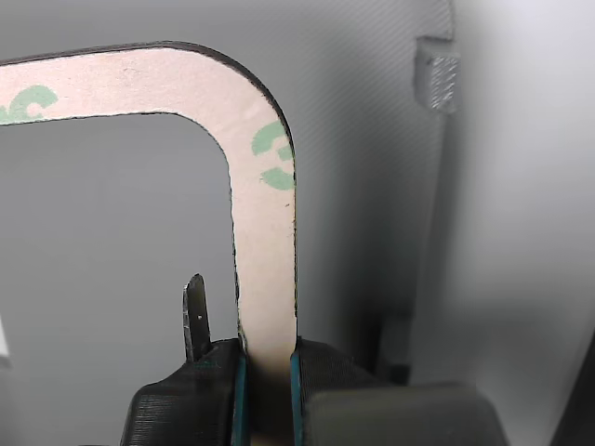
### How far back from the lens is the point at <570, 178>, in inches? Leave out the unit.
8.0

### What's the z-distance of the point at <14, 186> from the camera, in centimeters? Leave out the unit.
18.6

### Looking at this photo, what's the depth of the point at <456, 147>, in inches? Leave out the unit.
8.1

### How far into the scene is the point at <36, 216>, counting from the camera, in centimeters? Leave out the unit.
19.0

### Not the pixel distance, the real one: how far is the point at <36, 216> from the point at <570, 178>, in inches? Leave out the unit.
7.0

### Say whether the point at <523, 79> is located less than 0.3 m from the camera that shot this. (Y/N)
Y

